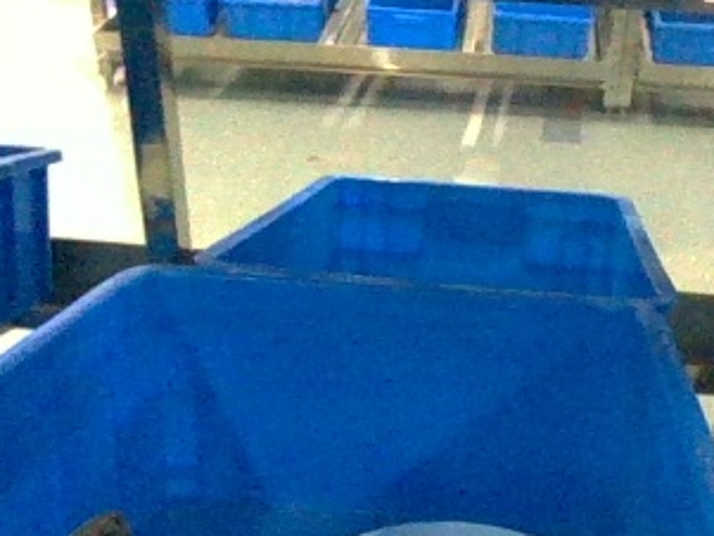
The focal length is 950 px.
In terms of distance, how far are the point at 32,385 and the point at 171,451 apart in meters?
0.17

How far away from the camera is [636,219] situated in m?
0.92

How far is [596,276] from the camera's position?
103.9cm

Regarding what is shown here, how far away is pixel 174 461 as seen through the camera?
62.7 centimetres

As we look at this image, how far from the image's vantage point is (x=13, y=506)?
456 millimetres

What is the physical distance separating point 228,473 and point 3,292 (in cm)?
53.3

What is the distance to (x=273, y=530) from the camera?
0.61 metres

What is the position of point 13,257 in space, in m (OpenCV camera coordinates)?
(-0.375, -0.010, 1.082)

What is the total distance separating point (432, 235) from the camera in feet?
3.48

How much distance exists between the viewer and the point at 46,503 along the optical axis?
0.49 m

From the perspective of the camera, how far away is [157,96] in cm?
102.8

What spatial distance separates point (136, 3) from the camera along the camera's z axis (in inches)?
38.79

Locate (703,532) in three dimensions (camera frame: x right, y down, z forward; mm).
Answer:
(137, 105, 361)

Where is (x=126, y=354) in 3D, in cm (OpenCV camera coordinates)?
(-13.6, 5.2, 57.5)
